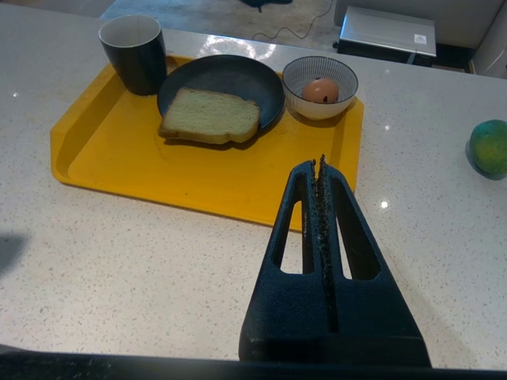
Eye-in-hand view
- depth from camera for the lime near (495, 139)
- 45.8 centimeters
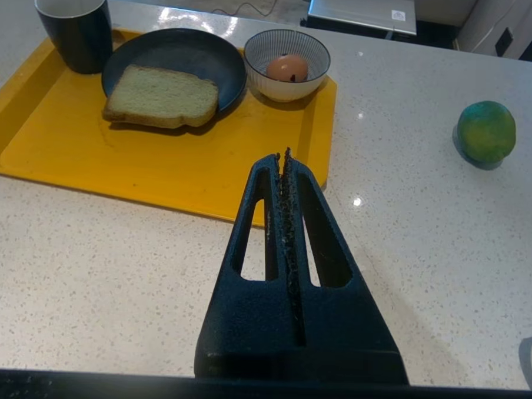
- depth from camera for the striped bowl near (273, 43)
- 52.9 centimeters
